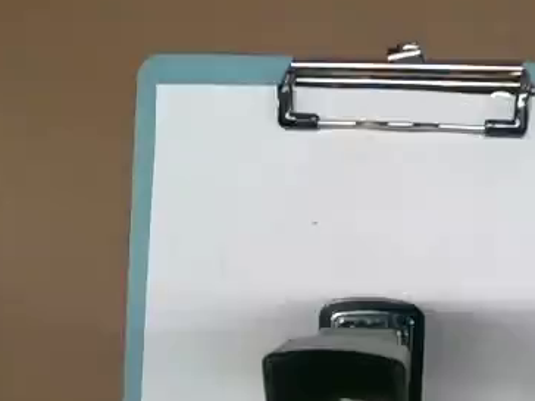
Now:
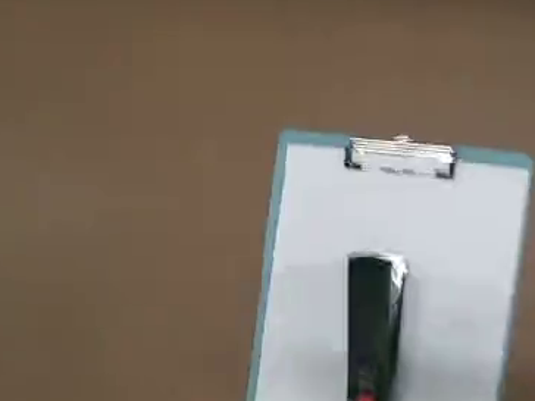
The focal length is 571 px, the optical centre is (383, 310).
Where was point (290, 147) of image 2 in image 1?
[162, 92]
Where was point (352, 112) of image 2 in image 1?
[290, 7]
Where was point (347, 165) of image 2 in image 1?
[286, 121]
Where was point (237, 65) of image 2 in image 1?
out of view
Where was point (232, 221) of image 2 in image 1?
[59, 256]
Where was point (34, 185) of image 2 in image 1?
out of view
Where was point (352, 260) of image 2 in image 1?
[290, 366]
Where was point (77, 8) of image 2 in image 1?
out of view
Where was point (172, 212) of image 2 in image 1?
out of view
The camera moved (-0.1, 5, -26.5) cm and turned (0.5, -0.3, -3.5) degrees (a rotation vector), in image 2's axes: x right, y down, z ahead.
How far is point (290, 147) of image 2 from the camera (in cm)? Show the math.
Match in image 1: (162, 92)
Lens distortion: small
Corrected for the turn = (162, 92) rotated by (-0.5, 0.3, 3.5) degrees = (180, 85)
Shift in x = 180 - 290 = -110 px
Pixels from centre = 180 - 383 = -203 px
Depth = (focal length · move right - pixels from centre · move ahead) / shift = (571 · (-0.1) - (-203) · (-26.5)) / (-110) = (-57.1 - 5379.5) / (-110) = -5436.6 / (-110) = 49.4 cm
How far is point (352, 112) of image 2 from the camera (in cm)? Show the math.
Match in image 1: (290, 7)
Lens distortion: small
Corrected for the turn = (290, 7) rotated by (-0.5, 0.3, 3.5) degrees = (312, 9)
Shift in y = 9 - 112 = -103 px
Pixels from centre = 9 - 310 = -301 px
Depth = (focal length · move down - pixels from centre · move ahead) / shift = (571 · 5 - (-301) · (-26.5)) / (-103) = (2855 - 7976.5) / (-103) = -5121.5 / (-103) = 49.7 cm
